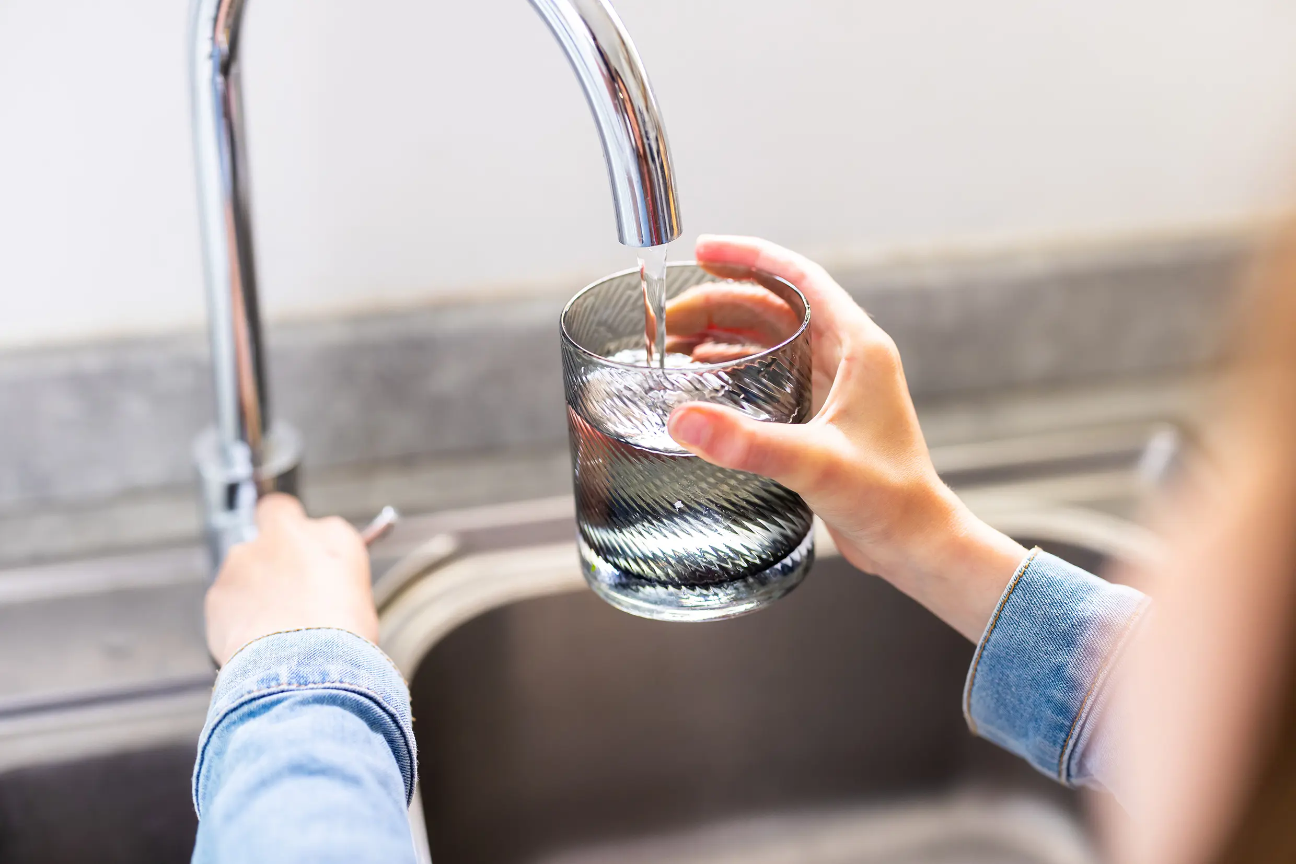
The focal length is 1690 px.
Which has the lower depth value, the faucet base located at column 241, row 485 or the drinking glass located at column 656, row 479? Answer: Looks like the drinking glass.
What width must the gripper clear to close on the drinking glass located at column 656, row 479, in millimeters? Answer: Close to 76 mm.
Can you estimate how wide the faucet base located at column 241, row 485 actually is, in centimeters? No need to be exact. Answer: My estimate is 4 cm.
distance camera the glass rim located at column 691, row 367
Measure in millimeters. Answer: The glass rim located at column 691, row 367 sits about 507 mm away.
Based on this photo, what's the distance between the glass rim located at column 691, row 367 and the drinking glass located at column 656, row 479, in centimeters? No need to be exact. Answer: 4 cm or so.
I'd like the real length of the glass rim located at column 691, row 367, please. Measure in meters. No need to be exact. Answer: Probably 0.08 m.
